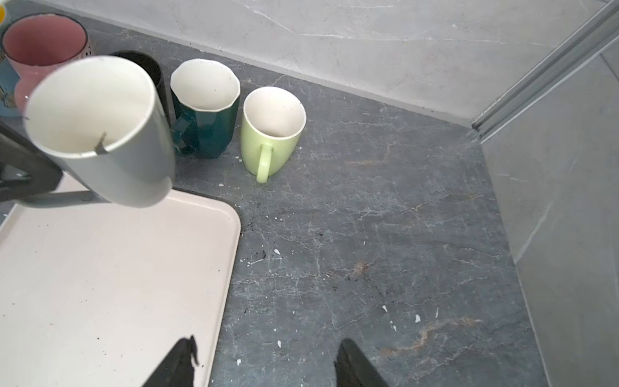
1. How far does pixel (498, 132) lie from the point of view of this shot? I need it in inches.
~25.7 in.
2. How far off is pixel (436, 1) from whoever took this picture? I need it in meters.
~0.480 m.
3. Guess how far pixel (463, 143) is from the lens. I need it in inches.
~23.9 in.
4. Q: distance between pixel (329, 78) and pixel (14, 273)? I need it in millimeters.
~581 mm.
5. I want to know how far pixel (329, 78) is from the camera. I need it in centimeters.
~59.1 cm.
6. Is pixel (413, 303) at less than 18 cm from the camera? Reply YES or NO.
NO.
